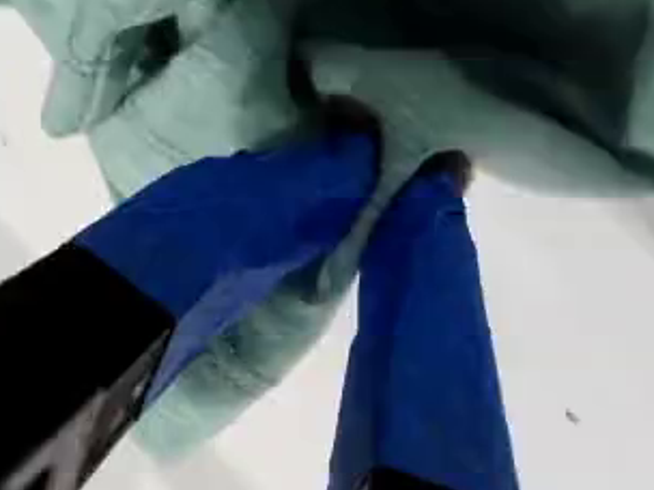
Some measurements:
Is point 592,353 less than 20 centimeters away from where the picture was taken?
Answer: no
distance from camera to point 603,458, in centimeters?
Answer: approximately 25 centimeters
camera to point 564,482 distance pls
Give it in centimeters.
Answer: approximately 26 centimeters
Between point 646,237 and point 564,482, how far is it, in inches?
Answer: approximately 3 inches
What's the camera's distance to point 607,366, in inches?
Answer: approximately 9 inches
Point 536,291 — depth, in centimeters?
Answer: approximately 24 centimeters
